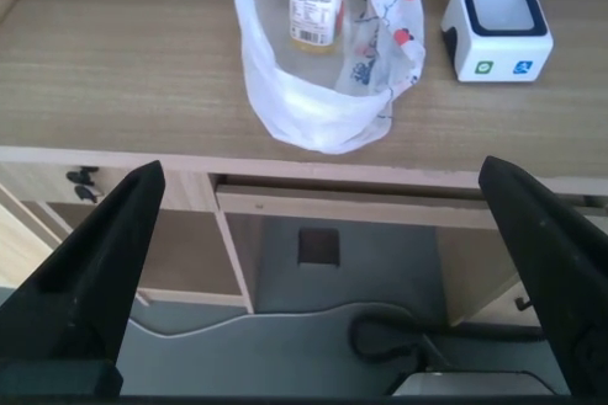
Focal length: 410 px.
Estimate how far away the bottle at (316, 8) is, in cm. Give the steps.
Real size ~ 6.0 cm
Edge pixels: (290, 8), (343, 8)
Size in pixels = 343 - 290 = 53 px
Distance = focal length * real size / size in pixels = 410 * 6.0 / 53 = 46.4 cm
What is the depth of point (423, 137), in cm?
43.4
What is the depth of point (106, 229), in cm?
9.9
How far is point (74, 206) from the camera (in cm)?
67.7
